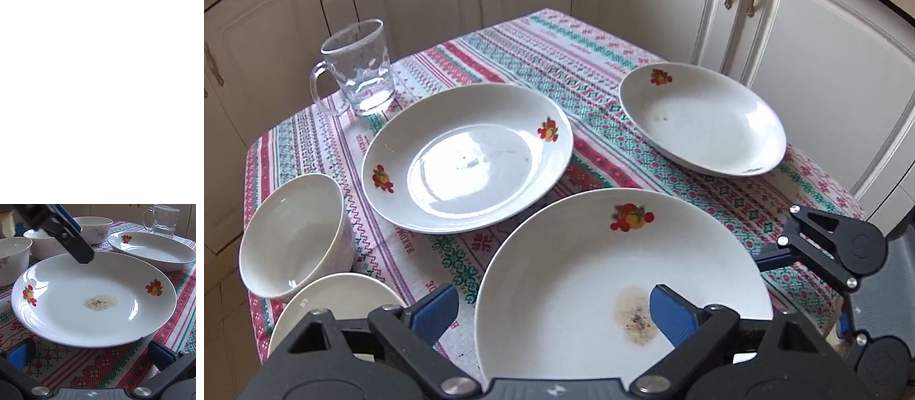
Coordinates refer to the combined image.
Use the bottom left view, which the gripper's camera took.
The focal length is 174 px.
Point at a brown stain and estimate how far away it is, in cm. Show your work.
Position in the image: (93, 297)
Edge pixels: (84, 303), (116, 303)
Size in pixels = 116 - 84 = 32 px
Actual size ≈ 3.7 cm
Distance from the camera = focal length × actual size / size in pixels = 174 × 3.7 / 32 = 20.1 cm
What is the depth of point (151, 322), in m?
0.16
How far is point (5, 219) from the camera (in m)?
0.16
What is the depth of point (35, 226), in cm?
11.4
